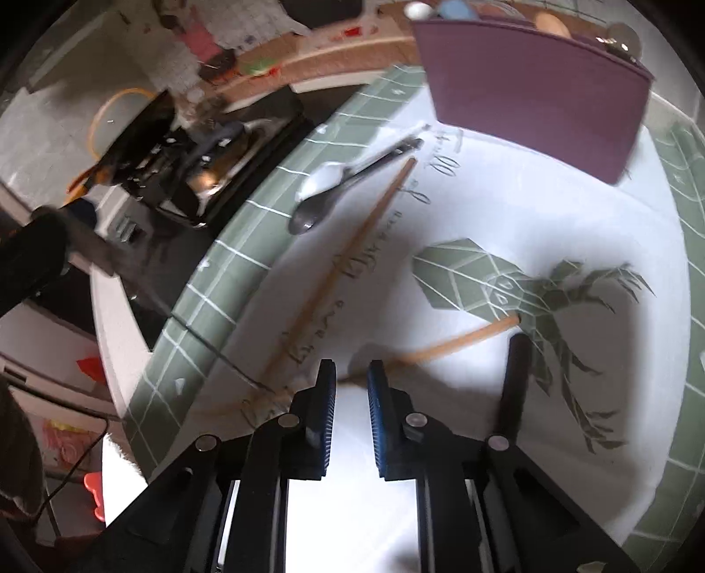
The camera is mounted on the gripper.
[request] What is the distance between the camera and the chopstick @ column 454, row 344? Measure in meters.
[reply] 0.13 m.
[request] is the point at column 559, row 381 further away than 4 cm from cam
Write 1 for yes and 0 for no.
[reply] 1
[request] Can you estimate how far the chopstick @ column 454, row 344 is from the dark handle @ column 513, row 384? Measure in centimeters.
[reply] 4 cm.
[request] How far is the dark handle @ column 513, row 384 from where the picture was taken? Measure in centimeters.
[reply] 11 cm.
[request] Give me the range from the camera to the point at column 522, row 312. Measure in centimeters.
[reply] 12 cm.
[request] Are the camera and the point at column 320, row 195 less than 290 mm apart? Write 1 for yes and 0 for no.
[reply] 1
